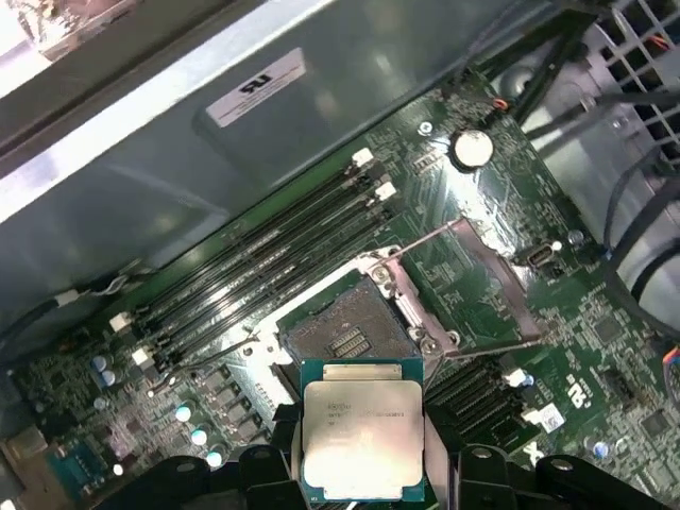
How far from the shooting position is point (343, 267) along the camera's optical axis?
22.8 centimetres

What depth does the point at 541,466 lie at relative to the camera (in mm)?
102

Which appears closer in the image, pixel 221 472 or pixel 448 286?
pixel 221 472

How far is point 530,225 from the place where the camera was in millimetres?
231

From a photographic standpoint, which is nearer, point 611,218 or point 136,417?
point 611,218

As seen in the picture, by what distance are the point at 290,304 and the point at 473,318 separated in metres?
0.10

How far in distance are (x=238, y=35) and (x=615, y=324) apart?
24.3cm

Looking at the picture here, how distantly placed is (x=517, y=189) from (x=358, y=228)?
0.09m

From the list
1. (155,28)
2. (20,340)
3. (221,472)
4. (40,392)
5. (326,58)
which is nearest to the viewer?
(155,28)

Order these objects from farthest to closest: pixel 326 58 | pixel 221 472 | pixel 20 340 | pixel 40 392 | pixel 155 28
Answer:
pixel 40 392, pixel 20 340, pixel 326 58, pixel 221 472, pixel 155 28

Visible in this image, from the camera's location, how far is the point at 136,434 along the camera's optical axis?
0.752 feet

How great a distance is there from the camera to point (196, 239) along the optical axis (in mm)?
228

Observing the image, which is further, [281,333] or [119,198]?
[281,333]

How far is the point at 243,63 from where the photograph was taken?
83 millimetres

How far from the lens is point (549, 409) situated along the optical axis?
23.0 cm

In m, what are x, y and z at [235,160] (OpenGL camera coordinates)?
(-0.040, 0.038, -0.159)

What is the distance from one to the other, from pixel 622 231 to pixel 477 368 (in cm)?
12.0

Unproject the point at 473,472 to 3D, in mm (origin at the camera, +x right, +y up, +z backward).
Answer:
(31, -49, -96)

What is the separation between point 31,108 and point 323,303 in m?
0.17

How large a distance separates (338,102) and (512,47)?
0.14 m

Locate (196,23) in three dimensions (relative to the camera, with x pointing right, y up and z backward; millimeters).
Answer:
(-27, 45, -79)

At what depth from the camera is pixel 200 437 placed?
8.75 inches

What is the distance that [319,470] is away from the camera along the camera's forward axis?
14.6 centimetres
